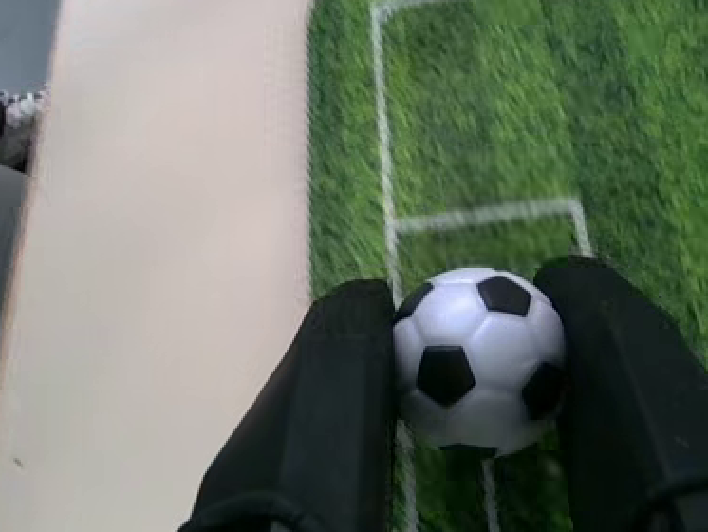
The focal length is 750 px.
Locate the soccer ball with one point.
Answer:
(481, 358)

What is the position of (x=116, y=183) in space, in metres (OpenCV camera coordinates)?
(-0.042, -0.015, 0.138)

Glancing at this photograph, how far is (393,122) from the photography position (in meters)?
0.129

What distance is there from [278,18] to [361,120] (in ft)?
0.109

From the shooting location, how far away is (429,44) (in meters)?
0.135

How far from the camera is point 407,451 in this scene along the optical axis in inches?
4.11

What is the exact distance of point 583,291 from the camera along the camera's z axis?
3.30 inches

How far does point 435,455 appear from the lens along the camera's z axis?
0.103 m

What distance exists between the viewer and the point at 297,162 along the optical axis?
13.1cm

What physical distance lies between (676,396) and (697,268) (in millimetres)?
53

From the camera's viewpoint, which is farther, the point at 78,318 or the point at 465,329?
the point at 78,318

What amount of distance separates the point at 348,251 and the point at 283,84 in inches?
1.50

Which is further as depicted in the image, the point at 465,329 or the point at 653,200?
the point at 653,200

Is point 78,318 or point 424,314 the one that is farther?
point 78,318

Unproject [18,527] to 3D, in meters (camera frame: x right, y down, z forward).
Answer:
(-0.049, 0.038, 0.117)

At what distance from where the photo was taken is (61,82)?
15.1cm

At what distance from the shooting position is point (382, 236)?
121mm
